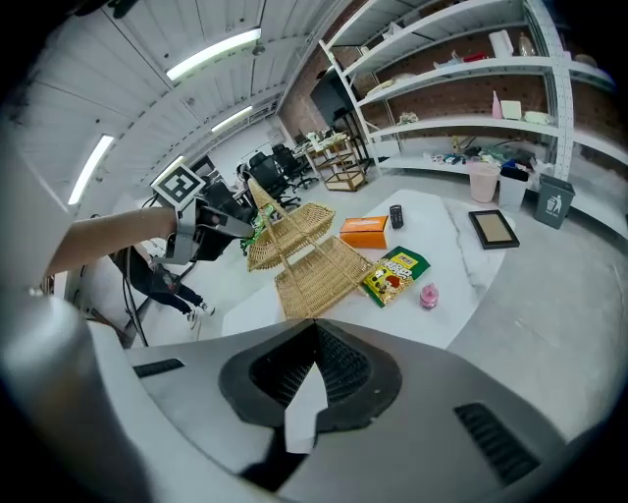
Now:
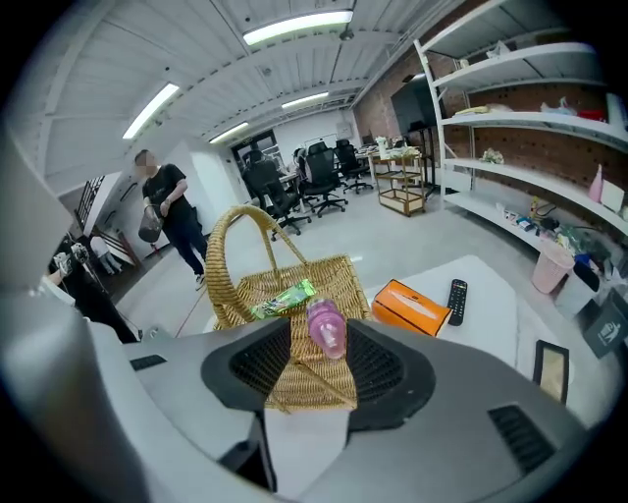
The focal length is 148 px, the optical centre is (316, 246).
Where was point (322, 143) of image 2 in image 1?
[260, 154]
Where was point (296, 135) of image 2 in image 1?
[232, 153]
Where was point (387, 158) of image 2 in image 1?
[321, 149]
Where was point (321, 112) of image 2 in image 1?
[249, 125]
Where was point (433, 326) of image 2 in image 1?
[378, 226]
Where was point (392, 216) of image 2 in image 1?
[341, 196]
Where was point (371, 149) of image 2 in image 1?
[305, 146]
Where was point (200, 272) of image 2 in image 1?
[188, 310]
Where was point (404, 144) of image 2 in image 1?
[333, 133]
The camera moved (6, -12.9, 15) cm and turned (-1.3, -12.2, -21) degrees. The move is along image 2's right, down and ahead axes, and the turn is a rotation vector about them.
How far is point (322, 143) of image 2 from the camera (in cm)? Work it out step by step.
In image 1: (260, 154)
Lens distortion: too large to triangulate
Depth ≈ 224.7 cm
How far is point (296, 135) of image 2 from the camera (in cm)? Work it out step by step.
In image 1: (232, 153)
Lens distortion: too large to triangulate
Depth ≈ 436.0 cm
